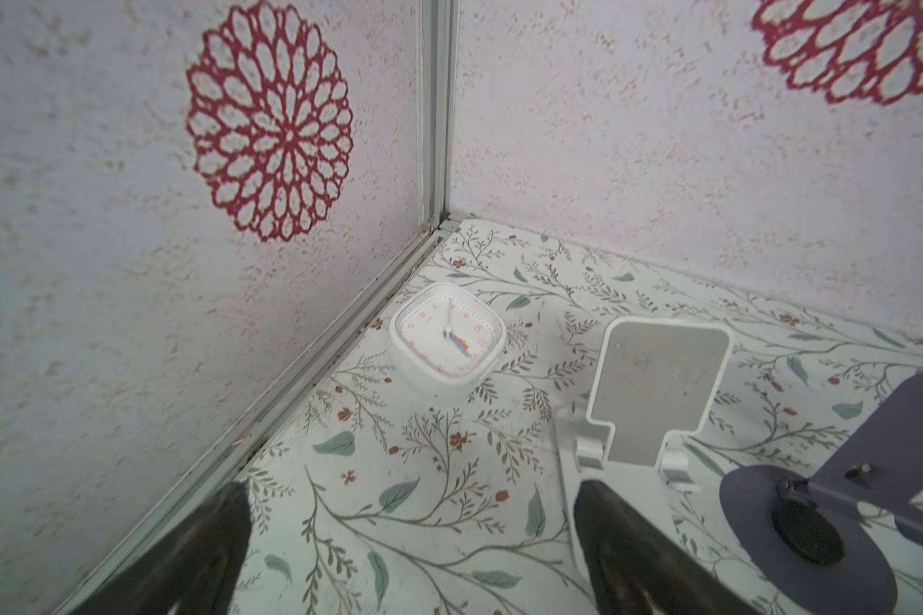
From the tips of the fingers, how far forward along the approach axis is the rounded-square white clock at x=448, y=341? I need it in m. Number only.
0.186
does the gripper need to shift left to line up with the white plastic stand at x=652, y=393
no
Gripper pointing at the rounded-square white clock at x=448, y=341 with under 0.035 m of offset from its axis?
no
Along the approach vector, what's the offset from the TCP to the white plastic stand at x=652, y=393? I need it in m. Number only.
0.089
